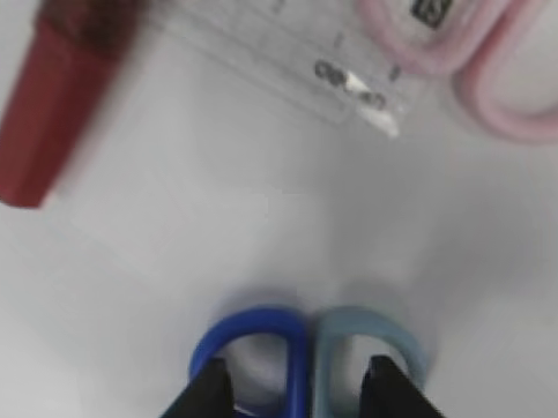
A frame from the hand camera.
In the horizontal range covered by the dark red glue tube at (49, 104) and the blue-handled scissors at (299, 394), is the blue-handled scissors at (299, 394) at the left or right end? Format: JSON
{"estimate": "right"}

Would a gripper moving from the dark red glue tube at (49, 104) to the blue-handled scissors at (299, 394) need to go leftward in the frame? Format: JSON
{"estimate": "no"}

